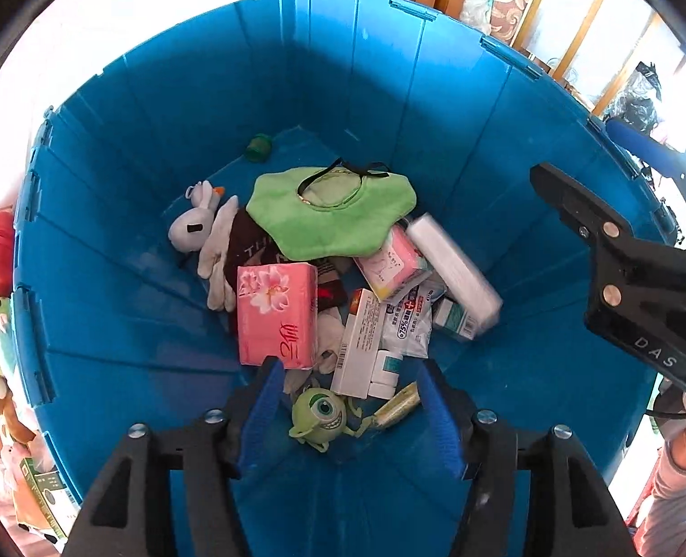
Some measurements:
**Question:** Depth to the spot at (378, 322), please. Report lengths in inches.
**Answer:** Roughly 12.6 inches.

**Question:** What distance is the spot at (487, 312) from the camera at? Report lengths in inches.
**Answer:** Roughly 10.3 inches.

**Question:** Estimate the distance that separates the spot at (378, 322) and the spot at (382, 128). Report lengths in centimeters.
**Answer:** Roughly 23.7 centimeters.

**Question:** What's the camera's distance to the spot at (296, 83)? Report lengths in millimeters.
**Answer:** Roughly 353 millimeters.

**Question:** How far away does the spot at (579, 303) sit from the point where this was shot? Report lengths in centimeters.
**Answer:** Roughly 18.8 centimeters.

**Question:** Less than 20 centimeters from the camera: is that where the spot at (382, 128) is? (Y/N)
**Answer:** N.

